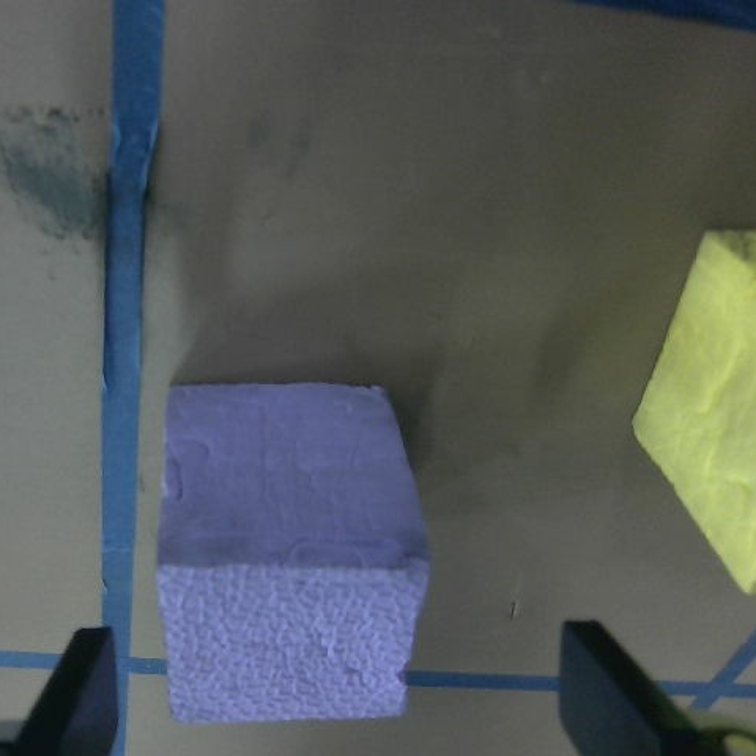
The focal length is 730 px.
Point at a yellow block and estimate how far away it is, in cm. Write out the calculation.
Pixel: (703, 424)
Endpoints: (704, 238), (704, 531)
Apparent size = 531 - 238 = 293 px
Physical size ≈ 7.2 cm
Depth = focal length × physical size / apparent size = 730 × 7.2 / 293 = 17.9 cm
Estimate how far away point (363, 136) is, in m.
0.160
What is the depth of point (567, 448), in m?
0.215
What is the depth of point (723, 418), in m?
0.170
